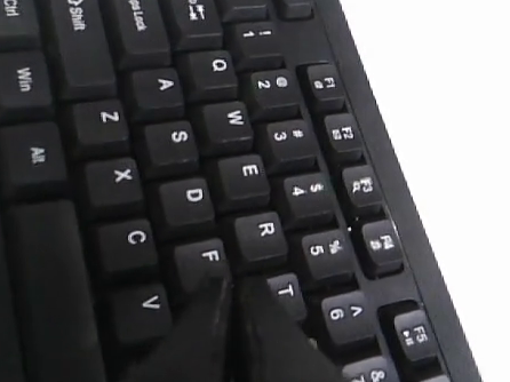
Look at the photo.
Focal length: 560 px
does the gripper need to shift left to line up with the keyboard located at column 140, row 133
yes
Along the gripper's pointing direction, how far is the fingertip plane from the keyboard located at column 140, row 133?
6.3 cm ahead.
